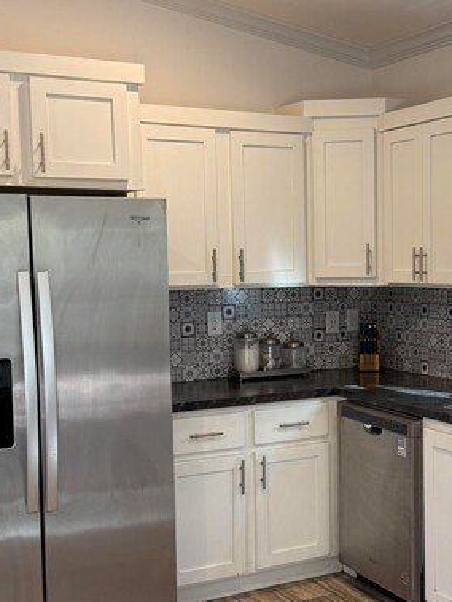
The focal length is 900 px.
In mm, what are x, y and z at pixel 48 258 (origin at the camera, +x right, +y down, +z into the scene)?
(-627, -149, 3331)

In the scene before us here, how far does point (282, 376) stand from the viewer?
14.4 ft

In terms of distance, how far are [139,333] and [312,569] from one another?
1.54 metres

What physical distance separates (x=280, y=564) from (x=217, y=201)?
1682mm

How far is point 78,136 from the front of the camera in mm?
3681

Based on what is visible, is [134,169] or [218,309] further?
[218,309]

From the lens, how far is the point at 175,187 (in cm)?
409

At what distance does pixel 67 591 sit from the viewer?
3436 mm

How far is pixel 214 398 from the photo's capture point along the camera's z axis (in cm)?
386

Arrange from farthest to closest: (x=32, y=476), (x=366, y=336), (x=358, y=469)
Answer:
(x=366, y=336) > (x=358, y=469) > (x=32, y=476)

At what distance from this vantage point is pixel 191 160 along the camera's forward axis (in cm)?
412

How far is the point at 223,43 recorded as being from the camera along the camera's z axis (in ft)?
14.8

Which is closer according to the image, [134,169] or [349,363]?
[134,169]

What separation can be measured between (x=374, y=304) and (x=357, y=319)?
13 centimetres

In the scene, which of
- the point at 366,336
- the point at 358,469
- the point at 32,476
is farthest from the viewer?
the point at 366,336

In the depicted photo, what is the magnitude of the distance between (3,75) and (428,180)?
1.79 metres

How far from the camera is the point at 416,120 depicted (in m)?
3.98

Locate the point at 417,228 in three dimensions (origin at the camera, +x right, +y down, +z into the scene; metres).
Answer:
(0.87, -0.33, 4.00)

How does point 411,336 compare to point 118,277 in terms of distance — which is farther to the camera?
point 411,336

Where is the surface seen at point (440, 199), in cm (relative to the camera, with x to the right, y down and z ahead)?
(93, -44, 385)

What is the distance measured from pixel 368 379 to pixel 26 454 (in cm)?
173

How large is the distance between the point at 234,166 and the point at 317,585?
198 cm

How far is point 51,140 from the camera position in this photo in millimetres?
3637
